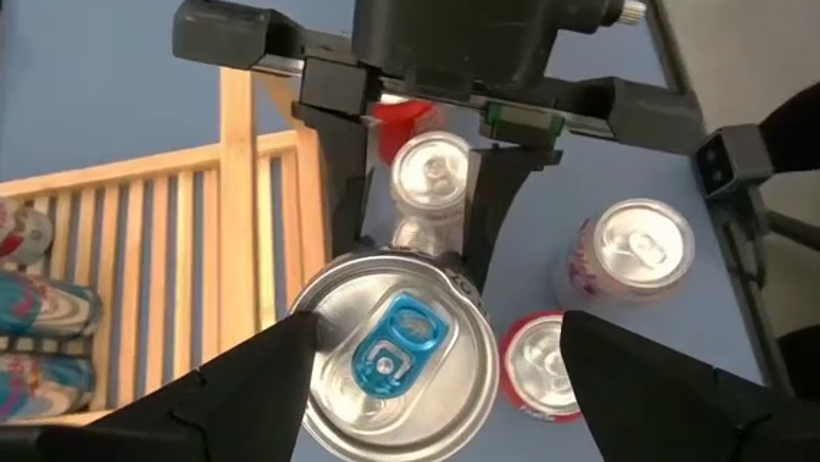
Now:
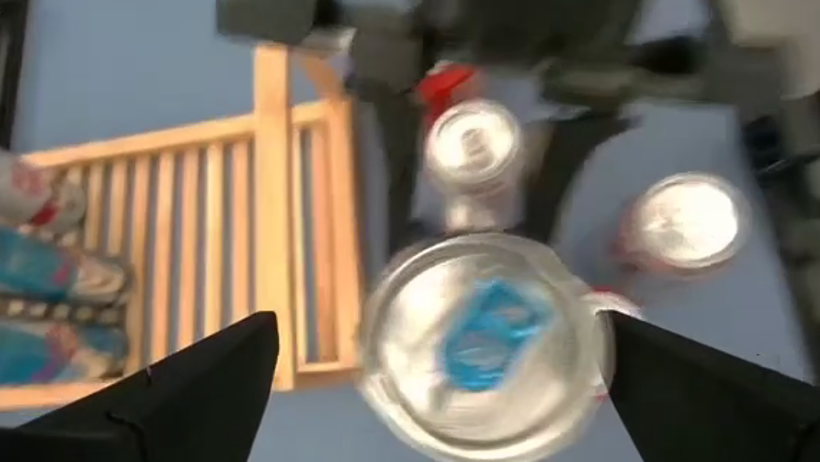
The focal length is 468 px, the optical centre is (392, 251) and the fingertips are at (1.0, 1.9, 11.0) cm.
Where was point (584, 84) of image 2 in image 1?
[516, 119]
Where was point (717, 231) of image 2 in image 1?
[667, 253]
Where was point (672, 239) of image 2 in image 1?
[626, 262]
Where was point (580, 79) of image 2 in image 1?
[511, 115]
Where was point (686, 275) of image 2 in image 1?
[642, 296]
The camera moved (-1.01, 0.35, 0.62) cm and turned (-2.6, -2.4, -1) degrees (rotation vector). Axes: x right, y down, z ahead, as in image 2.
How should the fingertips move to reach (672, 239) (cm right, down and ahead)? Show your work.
Same point in image 1: (626, 262)
Lens distortion: small, but the parallax is too slight for a reliable depth
Depth by eye ≈ 27.3 cm
Right of the camera ≈ 16.5 cm
Down from the camera ≈ -0.7 cm
Offset = (right, down, depth) − fingertips = (16.5, -0.7, 27.3) − (1.0, 1.9, 11.0) = (15.5, -2.6, 16.3) cm
Between the fingers? no
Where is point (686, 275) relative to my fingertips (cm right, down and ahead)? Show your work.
Same point in image 1: (642, 296)
Lens distortion: small, but the parallax is too slight for a reliable depth
Depth by eye ≈ 27.6 cm
Right of the camera ≈ 17.6 cm
Down from the camera ≈ 1.5 cm
Offset = (right, down, depth) − fingertips = (17.6, 1.5, 27.6) − (1.0, 1.9, 11.0) = (16.6, -0.4, 16.6) cm
Between the fingers? no
